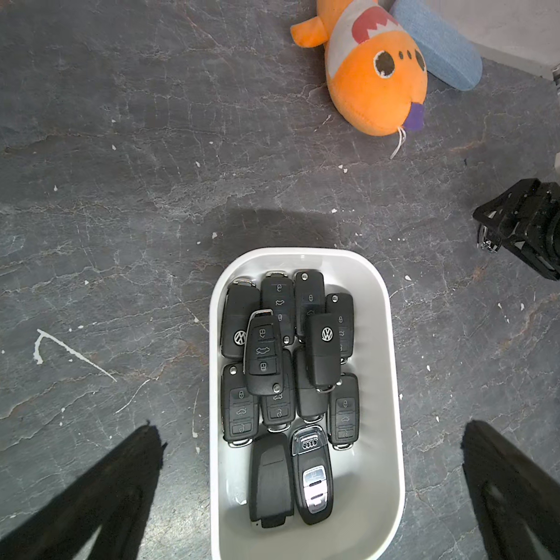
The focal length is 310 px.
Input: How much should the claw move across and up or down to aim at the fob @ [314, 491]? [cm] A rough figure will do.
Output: 0 centimeters right / 22 centimeters down
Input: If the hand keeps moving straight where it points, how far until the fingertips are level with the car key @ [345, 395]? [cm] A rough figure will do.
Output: around 17 centimeters
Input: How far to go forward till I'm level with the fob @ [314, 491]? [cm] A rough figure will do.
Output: around 11 centimeters
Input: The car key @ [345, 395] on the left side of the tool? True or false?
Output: false
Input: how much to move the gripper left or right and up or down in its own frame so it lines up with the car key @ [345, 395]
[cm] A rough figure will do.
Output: 3 centimeters right / 16 centimeters down
